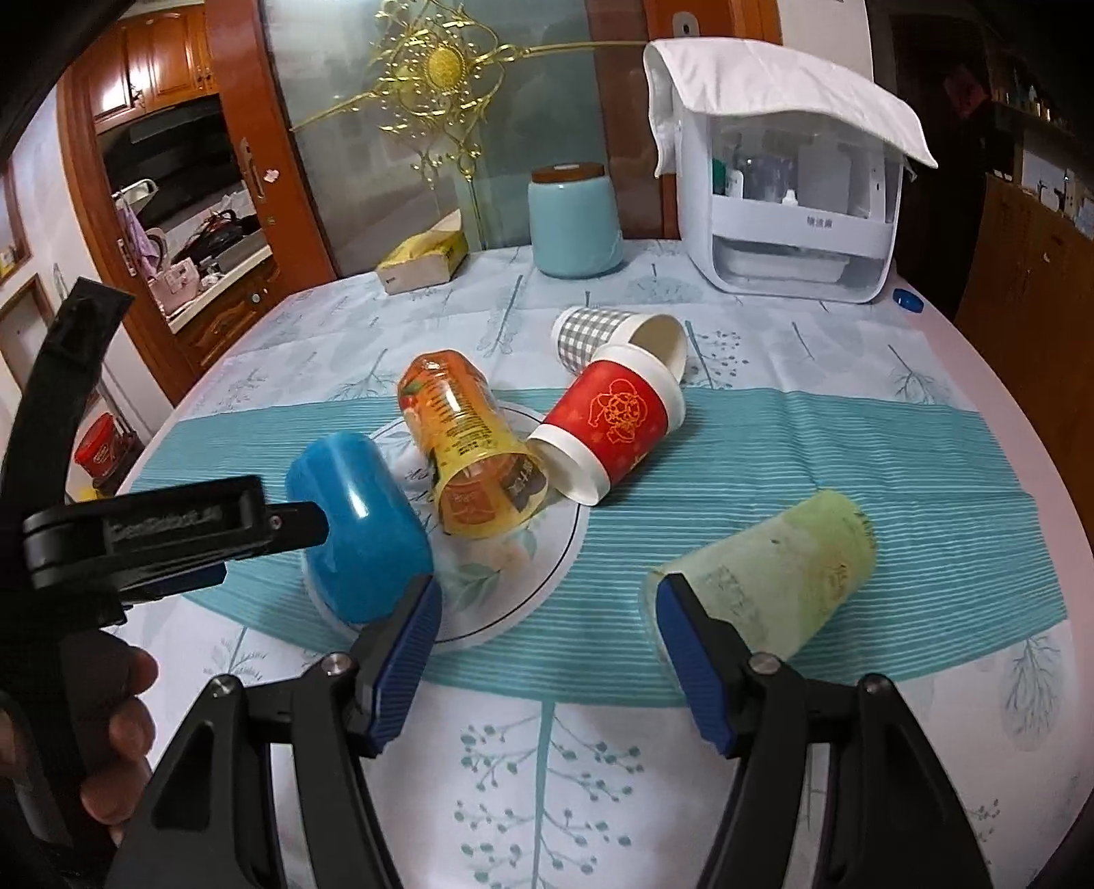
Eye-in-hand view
Suppose the picture is rotated 270 degrees counterclockwise. Is the blue cup located at <377, 544> then in the bottom or top half?

top

After mirroring the image horizontally, which of the two has the larger x coordinate, the blue cup located at <377, 544> or the red paper cup located at <624, 403>?

the blue cup

